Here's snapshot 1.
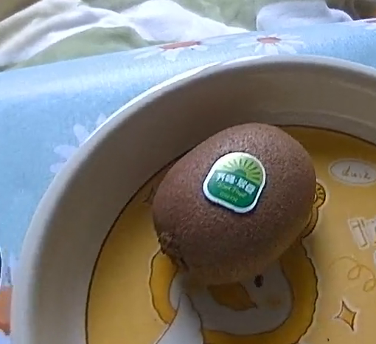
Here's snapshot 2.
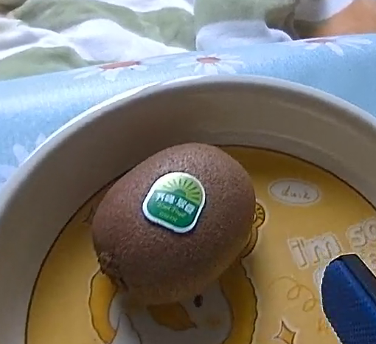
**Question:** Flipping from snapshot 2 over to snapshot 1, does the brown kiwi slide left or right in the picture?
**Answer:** Right.

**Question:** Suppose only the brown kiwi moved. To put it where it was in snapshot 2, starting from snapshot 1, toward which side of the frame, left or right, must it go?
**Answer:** Left.

